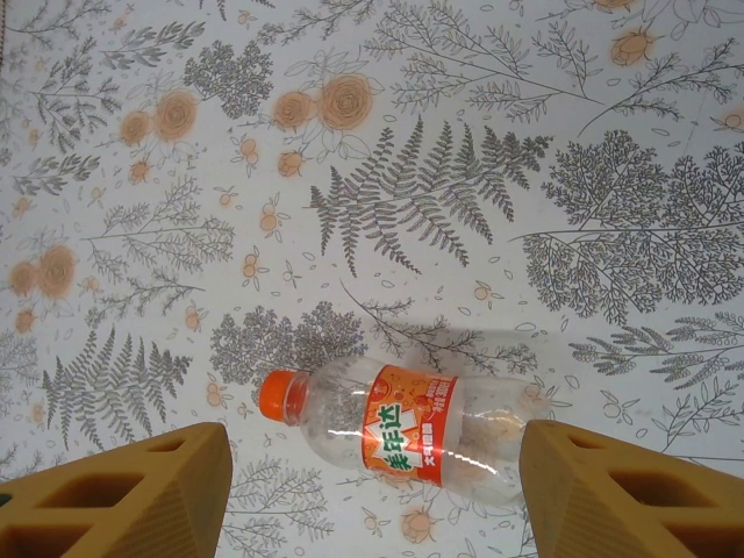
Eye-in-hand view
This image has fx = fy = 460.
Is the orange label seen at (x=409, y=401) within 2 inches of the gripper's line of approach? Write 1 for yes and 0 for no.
0
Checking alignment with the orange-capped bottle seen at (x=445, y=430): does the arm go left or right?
right
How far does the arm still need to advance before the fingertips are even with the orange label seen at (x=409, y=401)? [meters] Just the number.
0.108
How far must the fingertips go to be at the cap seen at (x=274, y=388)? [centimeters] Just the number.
18.5
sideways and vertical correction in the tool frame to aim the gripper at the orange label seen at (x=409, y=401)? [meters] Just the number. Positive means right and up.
0.018, -0.084
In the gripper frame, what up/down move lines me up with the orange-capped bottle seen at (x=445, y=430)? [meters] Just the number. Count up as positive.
-0.089
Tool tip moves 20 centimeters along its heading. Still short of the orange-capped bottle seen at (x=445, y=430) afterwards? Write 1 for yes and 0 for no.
0
